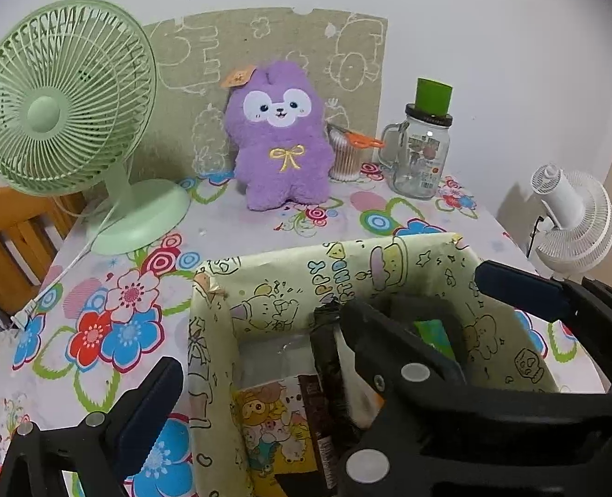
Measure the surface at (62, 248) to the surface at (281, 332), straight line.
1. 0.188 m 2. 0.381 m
2
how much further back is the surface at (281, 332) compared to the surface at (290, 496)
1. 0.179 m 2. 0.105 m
2
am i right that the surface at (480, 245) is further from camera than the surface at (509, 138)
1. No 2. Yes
1
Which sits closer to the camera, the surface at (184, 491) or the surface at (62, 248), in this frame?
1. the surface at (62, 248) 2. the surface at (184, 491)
2
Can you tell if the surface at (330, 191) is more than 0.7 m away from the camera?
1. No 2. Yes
1
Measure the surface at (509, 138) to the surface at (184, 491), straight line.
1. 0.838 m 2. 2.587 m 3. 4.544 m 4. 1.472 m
1
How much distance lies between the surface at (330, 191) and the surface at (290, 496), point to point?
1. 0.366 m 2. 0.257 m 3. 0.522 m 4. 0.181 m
1
